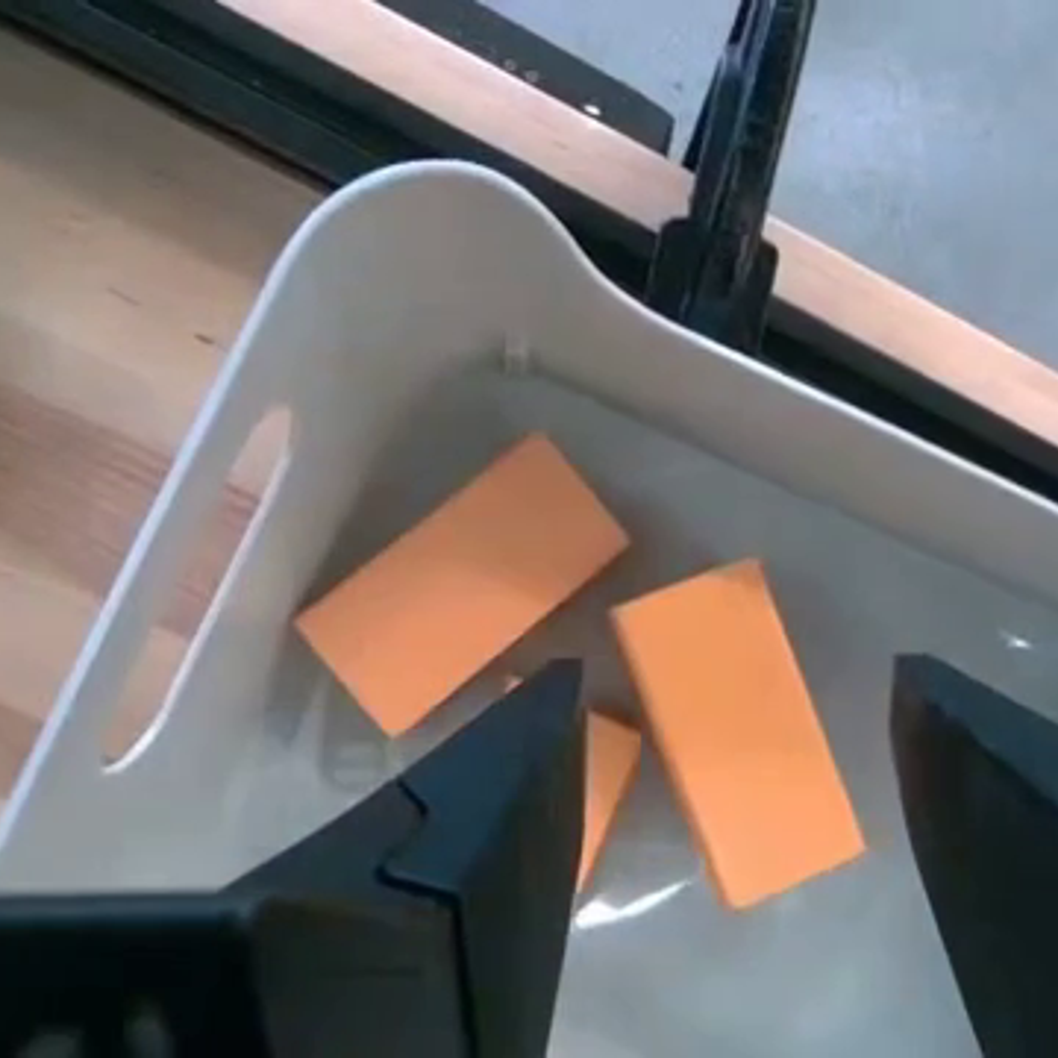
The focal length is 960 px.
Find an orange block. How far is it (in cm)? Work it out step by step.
Pixel: (736, 724)
Opposite edges: (680, 582), (796, 884)
Apparent size = sqrt((796 - 680)**2 + (884 - 582)**2) = 324 px
True size ~ 6.2 cm
Depth = focal length * true size / apparent size = 960 * 6.2 / 324 = 18.4 cm
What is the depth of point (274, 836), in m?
0.20
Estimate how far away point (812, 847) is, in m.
0.18
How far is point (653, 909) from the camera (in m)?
0.21
